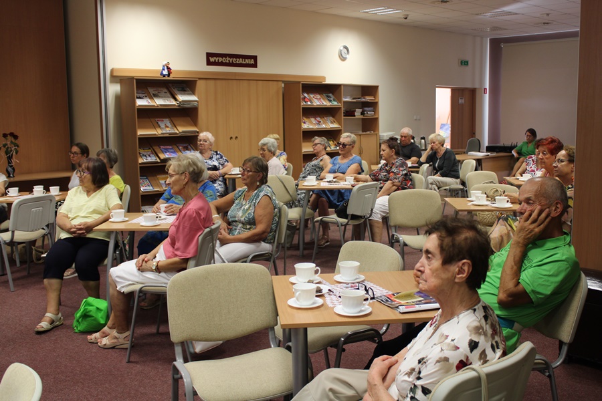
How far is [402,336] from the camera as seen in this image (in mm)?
2896

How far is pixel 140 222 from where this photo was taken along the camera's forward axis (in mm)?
4551

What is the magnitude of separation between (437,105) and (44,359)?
1307 centimetres

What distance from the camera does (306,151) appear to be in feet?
34.9

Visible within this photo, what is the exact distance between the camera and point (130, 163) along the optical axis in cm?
861

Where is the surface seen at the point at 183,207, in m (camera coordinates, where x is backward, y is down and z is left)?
(-3.92, 0.05, 0.80)

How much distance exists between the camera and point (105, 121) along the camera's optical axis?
8.45 meters

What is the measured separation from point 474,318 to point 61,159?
856 centimetres

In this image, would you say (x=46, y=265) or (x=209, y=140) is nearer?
(x=46, y=265)

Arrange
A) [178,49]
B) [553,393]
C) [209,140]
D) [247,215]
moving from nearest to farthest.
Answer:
[553,393] < [247,215] < [209,140] < [178,49]

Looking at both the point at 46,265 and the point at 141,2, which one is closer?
the point at 46,265

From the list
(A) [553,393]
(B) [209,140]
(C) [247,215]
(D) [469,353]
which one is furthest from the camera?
(B) [209,140]

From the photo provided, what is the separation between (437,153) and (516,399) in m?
7.72

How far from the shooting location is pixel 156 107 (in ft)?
27.3

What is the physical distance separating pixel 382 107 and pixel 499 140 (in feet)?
17.1

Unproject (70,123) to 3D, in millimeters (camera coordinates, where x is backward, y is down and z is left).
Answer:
(-9258, -1238, 3694)

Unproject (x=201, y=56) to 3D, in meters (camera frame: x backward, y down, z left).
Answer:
(-9.44, -2.36, 1.62)

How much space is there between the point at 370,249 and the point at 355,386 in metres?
1.24

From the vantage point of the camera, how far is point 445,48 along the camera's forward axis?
47.2 feet

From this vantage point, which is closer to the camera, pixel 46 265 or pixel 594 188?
pixel 594 188

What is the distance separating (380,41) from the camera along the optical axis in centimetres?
1262

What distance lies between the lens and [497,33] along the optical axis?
1495cm

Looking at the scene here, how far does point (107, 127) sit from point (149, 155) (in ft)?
2.39
